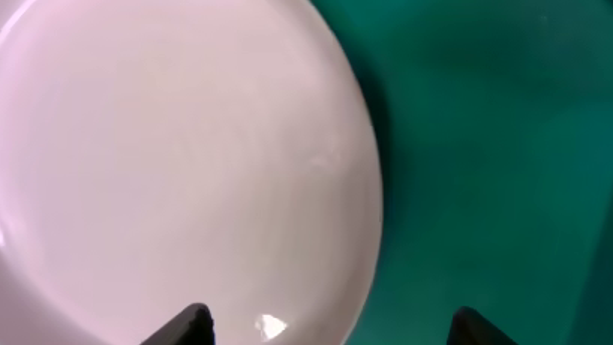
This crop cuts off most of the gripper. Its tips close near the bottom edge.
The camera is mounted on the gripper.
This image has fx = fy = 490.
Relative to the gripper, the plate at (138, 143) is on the left.
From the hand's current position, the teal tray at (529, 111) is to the right.
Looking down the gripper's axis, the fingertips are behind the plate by 4 in.
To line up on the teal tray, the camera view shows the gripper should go up.
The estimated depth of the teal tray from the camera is 6 in.
